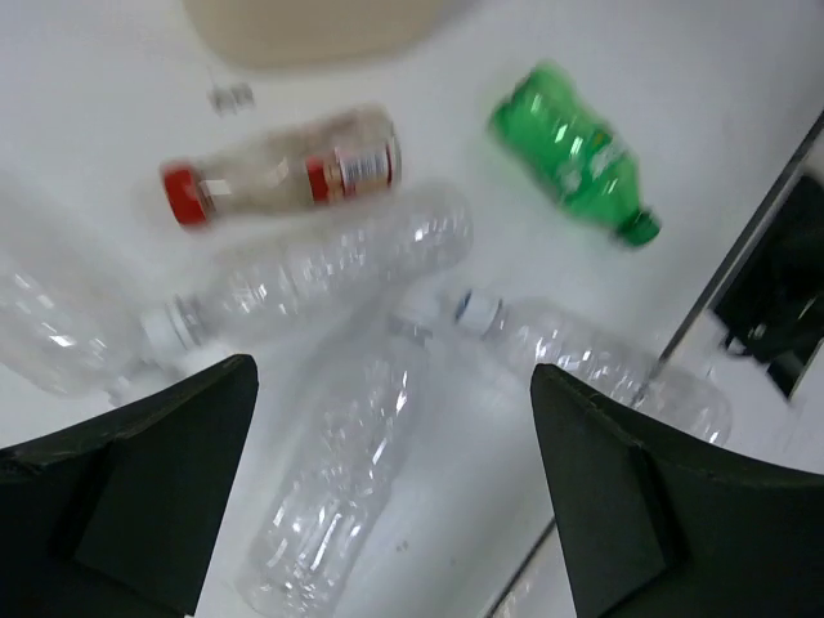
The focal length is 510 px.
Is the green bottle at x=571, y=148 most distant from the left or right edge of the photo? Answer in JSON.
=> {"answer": "left"}
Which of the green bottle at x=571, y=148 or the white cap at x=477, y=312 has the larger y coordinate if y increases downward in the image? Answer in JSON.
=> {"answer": "the white cap"}
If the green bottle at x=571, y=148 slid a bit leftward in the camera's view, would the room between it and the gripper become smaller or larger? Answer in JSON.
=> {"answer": "smaller"}
